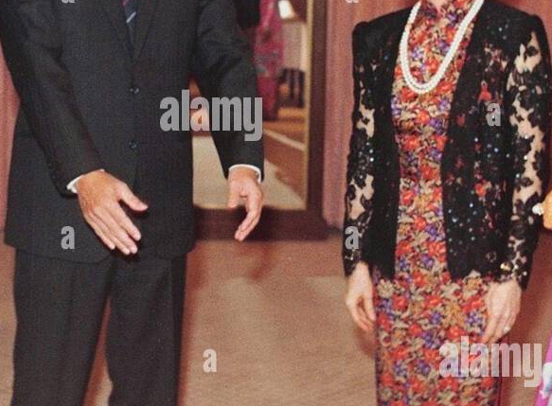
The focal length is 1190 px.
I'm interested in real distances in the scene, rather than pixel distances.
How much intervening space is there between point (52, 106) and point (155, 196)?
0.32 meters

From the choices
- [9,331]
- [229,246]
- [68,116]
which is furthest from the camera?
[229,246]

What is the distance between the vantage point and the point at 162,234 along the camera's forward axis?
2.52m

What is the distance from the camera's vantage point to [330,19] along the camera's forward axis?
6.69 metres

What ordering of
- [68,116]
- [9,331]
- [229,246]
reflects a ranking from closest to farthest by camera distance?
[68,116], [9,331], [229,246]

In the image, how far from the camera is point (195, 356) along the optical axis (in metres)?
4.61

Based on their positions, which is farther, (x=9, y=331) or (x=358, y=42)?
(x=9, y=331)

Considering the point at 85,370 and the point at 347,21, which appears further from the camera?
the point at 347,21

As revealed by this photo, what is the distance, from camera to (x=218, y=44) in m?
2.60

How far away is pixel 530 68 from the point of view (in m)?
2.42

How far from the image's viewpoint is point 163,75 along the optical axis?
2.49 metres

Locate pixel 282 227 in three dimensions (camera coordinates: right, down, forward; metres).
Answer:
(0.04, 0.14, 6.75)

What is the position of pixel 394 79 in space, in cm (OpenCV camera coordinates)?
(25, -26, 253)

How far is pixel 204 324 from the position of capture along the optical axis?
5032 mm

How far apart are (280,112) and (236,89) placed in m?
4.14

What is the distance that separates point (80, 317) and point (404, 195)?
0.73m

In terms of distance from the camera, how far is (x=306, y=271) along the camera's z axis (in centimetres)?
608

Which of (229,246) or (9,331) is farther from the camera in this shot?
(229,246)

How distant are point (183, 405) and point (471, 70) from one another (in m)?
2.02

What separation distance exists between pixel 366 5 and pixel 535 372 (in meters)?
2.80

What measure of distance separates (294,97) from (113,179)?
4454 mm

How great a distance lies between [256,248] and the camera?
6.53 meters

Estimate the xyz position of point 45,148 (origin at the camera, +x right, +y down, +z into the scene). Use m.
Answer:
(-0.45, -0.11, 2.33)
